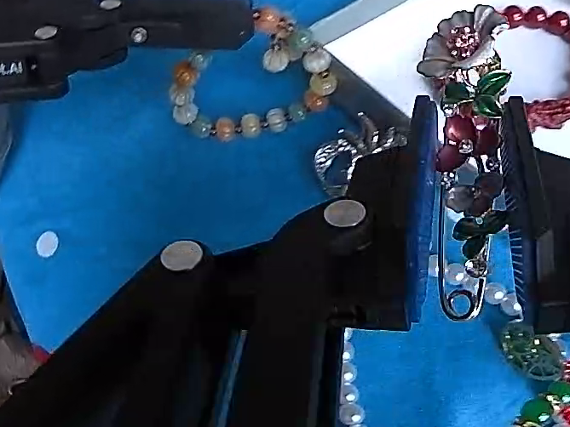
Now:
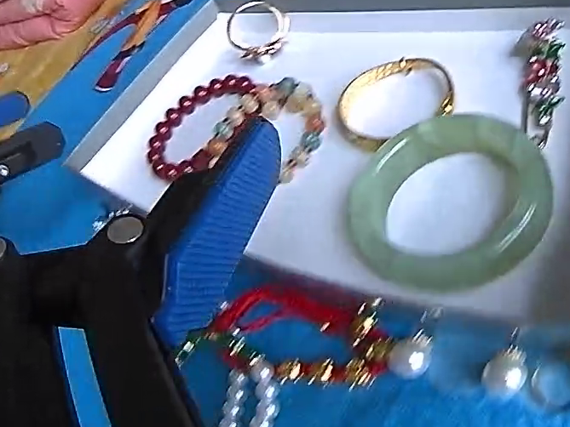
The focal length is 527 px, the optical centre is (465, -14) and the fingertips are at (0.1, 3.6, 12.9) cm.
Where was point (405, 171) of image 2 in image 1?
out of view
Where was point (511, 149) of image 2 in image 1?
out of view
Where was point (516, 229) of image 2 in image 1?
out of view
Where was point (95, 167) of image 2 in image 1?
[345, 48]
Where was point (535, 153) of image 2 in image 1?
out of view
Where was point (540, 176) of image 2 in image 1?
out of view
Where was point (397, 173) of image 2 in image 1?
out of view
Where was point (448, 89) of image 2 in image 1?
out of view
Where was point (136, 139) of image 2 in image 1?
[409, 34]
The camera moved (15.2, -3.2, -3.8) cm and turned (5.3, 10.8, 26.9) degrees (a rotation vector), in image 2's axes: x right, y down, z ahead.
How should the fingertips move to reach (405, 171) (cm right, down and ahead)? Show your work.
Same point in image 1: out of view, so can't triangulate
Depth ≈ 21.3 cm
Right of the camera ≈ -2.5 cm
Down from the camera ≈ 7.9 cm
Offset = (right, down, depth) - fingertips = (-2.5, 7.9, 21.3) - (0.1, 3.6, 12.9) = (-2.6, 4.3, 8.4) cm
Between the fingers? no
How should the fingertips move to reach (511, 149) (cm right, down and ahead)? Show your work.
Same point in image 1: out of view, so can't triangulate
Depth ≈ 19.8 cm
Right of the camera ≈ 1.8 cm
Down from the camera ≈ 6.4 cm
Offset = (right, down, depth) - fingertips = (1.8, 6.4, 19.8) - (0.1, 3.6, 12.9) = (1.7, 2.8, 6.9) cm
Between the fingers? no
